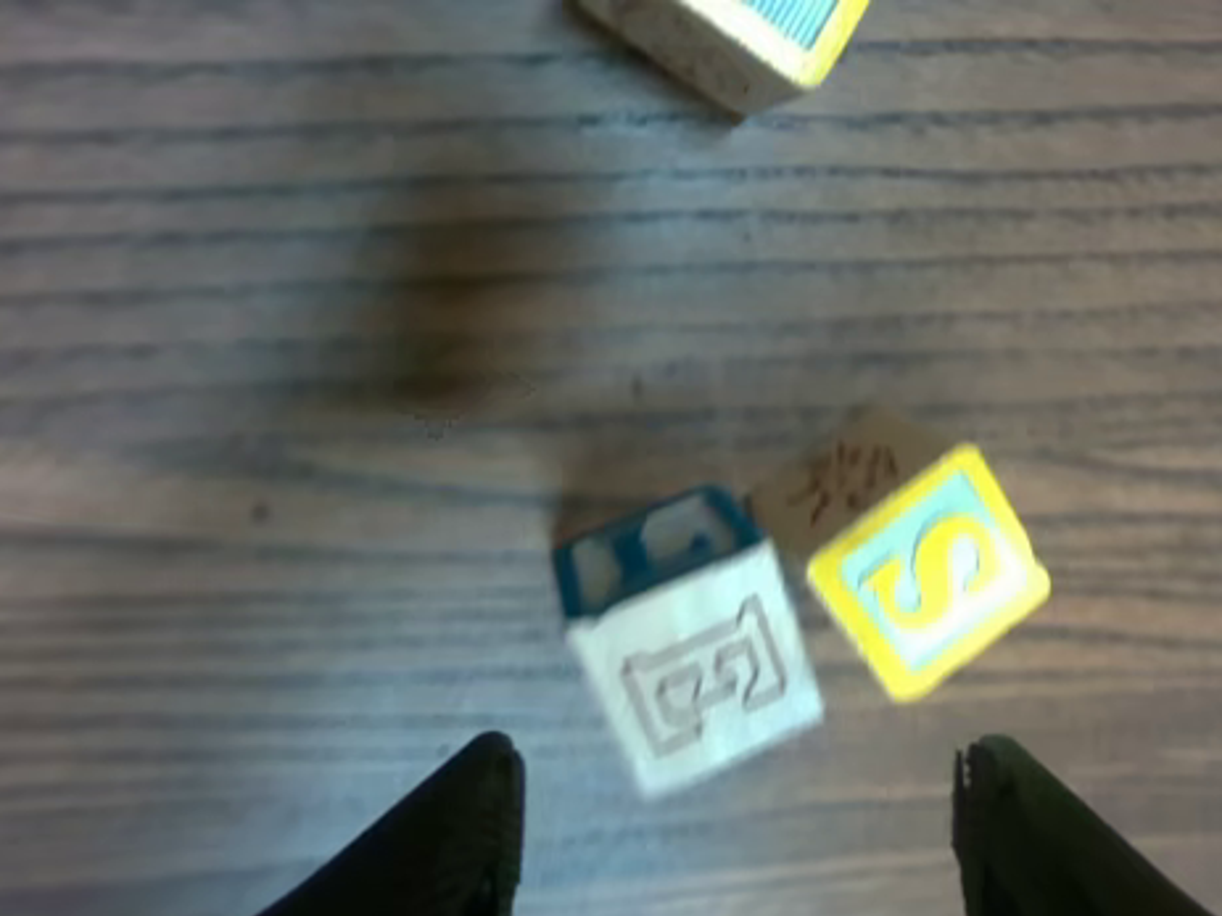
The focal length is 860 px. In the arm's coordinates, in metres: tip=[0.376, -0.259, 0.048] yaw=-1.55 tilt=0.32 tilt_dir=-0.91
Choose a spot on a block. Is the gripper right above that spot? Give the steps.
Block: pixel (885, 513)
Where the gripper would land: (683, 679)
Error right in the picture: about 0.028 m
Error up in the picture: about 0.021 m
Picture right, in the arm's axes = (cos(yaw), sin(yaw)) = (cos(-1.55), sin(-1.55)) = (0.021, -1.000)
Picture up, in the arm's axes = (-sin(yaw), cos(yaw)) = (1.000, 0.021)
Move = error right * picture right + error up * picture up = 0.028 * (0.021, -1.000) + 0.021 * (1.000, 0.021) = (0.022, -0.028) m
Target = tip + move = (0.376, -0.259) + (0.022, -0.028) = (0.398, -0.287) m
Length of the move = sqrt(0.022^2 + (-0.028)^2) = 0.036 m
Lined up (within 0.02 m)? 0.036 >= 0.02, so no
